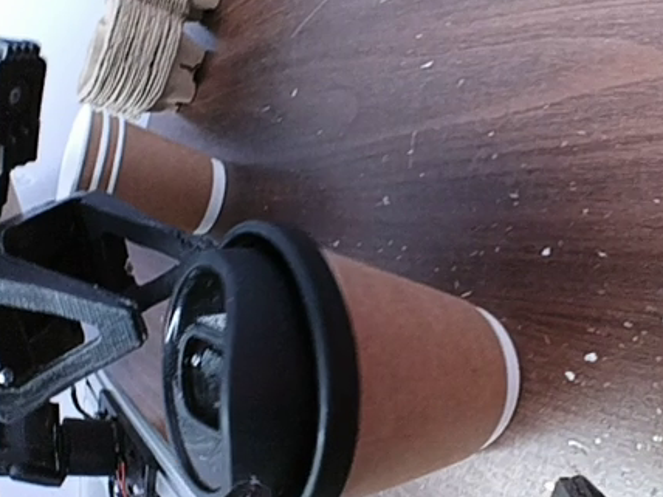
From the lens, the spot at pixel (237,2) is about 471 mm away.
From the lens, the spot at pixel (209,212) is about 392 mm away.
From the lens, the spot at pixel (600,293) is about 158 mm away.
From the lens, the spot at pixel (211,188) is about 389 mm away.
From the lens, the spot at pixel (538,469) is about 164 mm away.
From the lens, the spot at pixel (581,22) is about 177 mm away.
